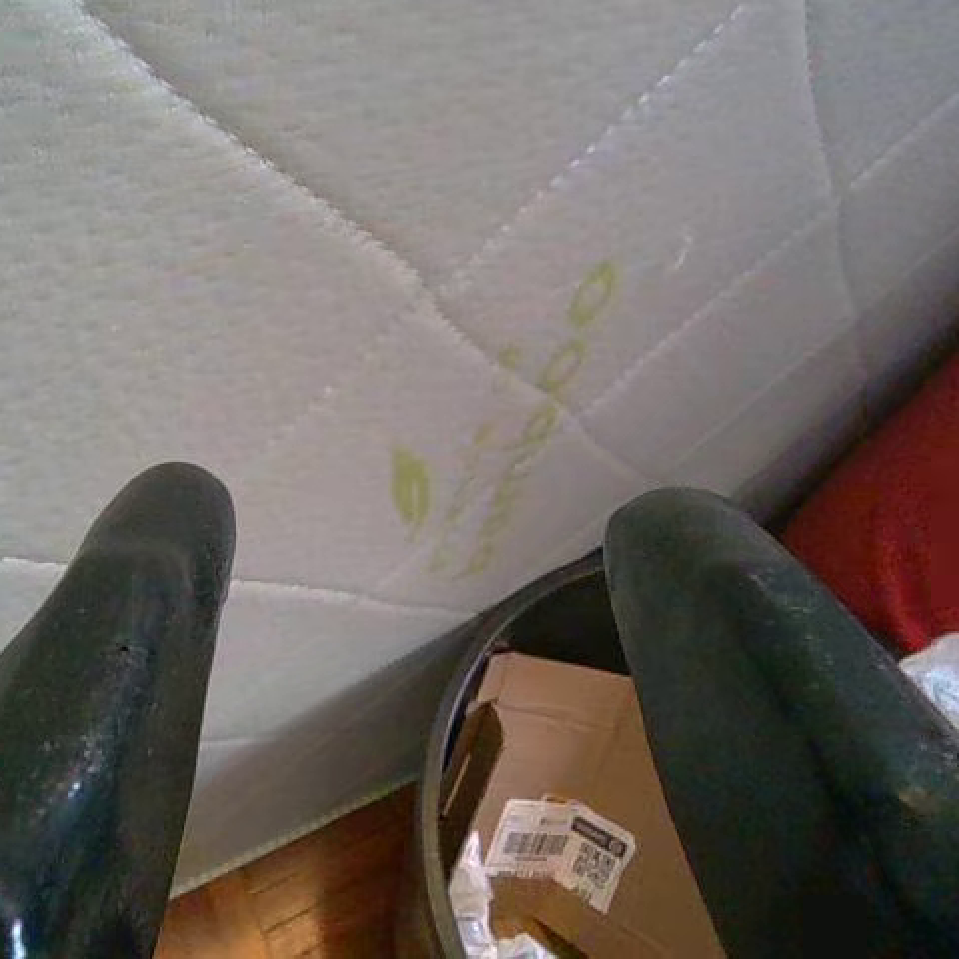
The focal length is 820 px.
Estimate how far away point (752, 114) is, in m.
0.206
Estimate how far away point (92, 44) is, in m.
0.119
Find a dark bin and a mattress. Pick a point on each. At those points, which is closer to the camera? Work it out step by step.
Dark bin: at (832, 808), depth ≈ 5.9 cm
Mattress: at (460, 274), depth ≈ 19.8 cm
Depths: 5.9 < 19.8
Closer to the camera: dark bin
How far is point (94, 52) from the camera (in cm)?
12.0
